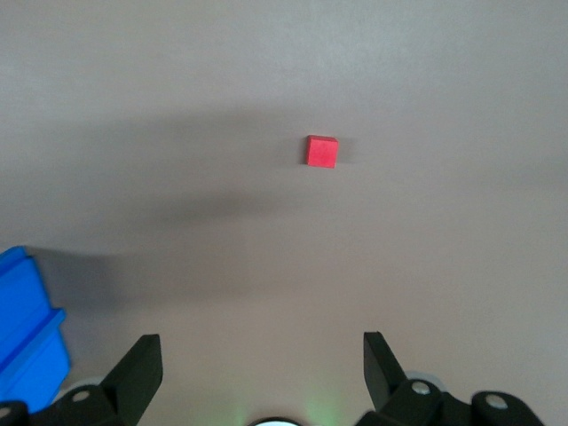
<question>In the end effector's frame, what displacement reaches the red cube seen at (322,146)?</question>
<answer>Right: 6.0 cm, up: 11.3 cm, forward: 29.1 cm</answer>
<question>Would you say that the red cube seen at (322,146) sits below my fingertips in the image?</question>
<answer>No</answer>
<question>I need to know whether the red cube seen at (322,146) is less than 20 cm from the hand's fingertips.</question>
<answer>No</answer>
